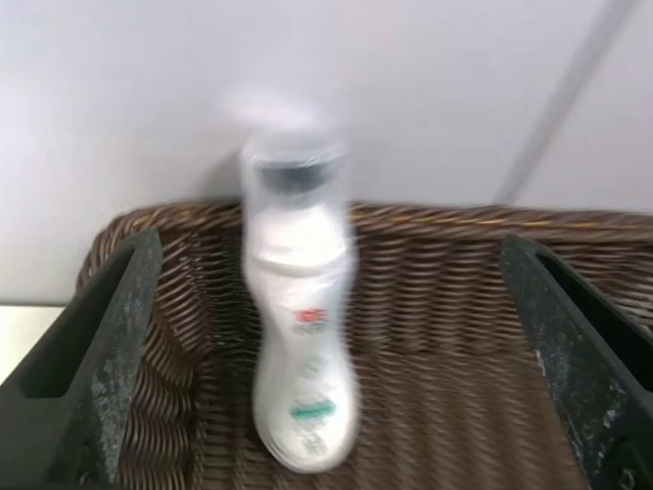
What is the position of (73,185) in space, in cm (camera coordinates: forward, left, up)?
(22.2, 11.7, 2.7)

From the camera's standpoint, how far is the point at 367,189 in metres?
0.232

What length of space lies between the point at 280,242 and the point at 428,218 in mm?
83

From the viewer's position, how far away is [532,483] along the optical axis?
26.2cm

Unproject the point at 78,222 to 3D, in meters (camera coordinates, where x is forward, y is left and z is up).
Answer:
(0.242, 0.125, 0.011)

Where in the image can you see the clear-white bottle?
(299, 328)

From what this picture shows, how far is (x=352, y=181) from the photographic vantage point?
228mm

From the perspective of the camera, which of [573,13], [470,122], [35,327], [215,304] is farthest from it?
[35,327]

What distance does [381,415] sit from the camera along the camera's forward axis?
0.904ft

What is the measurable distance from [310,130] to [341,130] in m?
0.013

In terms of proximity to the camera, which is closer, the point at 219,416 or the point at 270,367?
the point at 270,367

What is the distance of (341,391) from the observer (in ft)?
0.749

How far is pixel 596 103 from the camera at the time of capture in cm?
19.9

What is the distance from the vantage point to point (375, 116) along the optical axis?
199mm

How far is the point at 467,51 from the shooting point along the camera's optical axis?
17.8 centimetres

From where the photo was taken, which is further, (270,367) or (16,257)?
(16,257)

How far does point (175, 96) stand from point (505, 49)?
4.72 inches

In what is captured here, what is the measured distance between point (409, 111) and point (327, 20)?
0.050 metres
